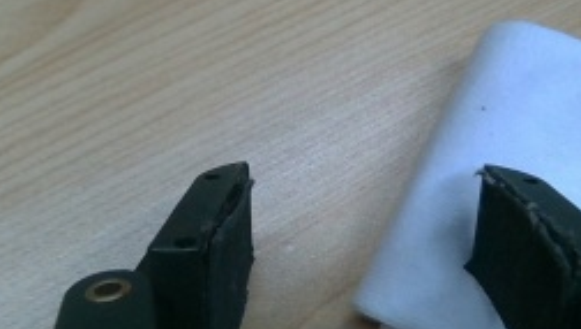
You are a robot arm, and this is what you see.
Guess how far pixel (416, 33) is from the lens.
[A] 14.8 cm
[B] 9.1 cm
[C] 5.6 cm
[A] 14.8 cm
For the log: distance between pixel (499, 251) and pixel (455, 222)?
1.3 cm.
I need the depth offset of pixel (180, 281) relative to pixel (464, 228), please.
-2.6 cm.
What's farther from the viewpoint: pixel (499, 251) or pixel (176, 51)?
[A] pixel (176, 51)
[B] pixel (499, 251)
[A] pixel (176, 51)
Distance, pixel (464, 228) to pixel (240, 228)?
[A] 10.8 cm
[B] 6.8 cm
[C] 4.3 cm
[C] 4.3 cm
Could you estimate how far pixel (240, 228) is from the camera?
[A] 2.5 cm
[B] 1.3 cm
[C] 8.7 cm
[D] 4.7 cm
[C] 8.7 cm
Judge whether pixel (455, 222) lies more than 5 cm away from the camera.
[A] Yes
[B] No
[A] Yes
